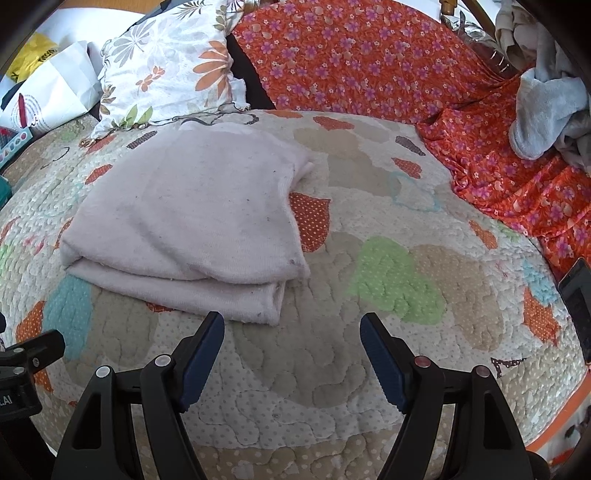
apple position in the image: Can't see any apple
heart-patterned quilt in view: Yes
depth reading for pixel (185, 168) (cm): 17.5
